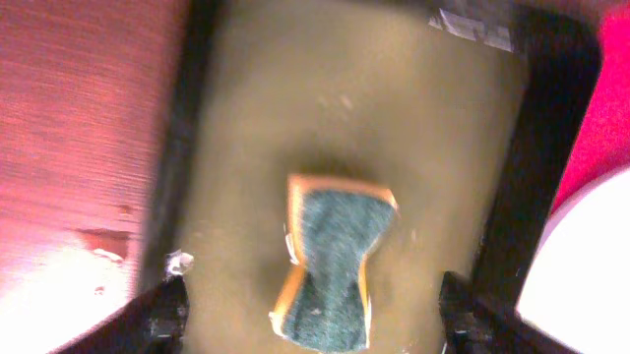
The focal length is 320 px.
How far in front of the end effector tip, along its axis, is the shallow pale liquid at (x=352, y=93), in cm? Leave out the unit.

11.1

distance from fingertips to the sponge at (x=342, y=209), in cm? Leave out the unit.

7.0

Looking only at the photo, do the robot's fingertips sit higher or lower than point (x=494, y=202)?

lower

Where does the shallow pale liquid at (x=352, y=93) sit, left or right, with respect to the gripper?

right

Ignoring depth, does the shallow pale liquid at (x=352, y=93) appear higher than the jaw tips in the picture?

yes

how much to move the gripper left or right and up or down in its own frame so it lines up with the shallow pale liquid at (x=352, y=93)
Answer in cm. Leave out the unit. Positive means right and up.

[2.1, 3.5]

